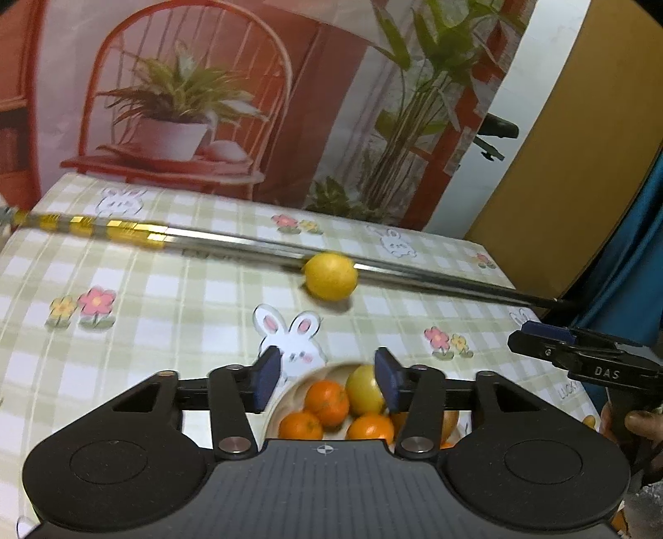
I'm trying to figure out if the desk at 166,299 or the lemon at 330,277 is closer to the camera. Which?
=> The desk
Tell me how far into the scene point 294,217 sits, measured from the camera. I need it in millimeters.
=> Approximately 488 mm
Depth of point 250,172 from the viewer in millimeters?
=> Approximately 623 mm
From the lemon at 330,277, how far is the desk at 166,299 in millimeters?
=> Approximately 177 mm
How far is point 588,292 from where the picture was taken in millimeters?
=> Approximately 583 mm
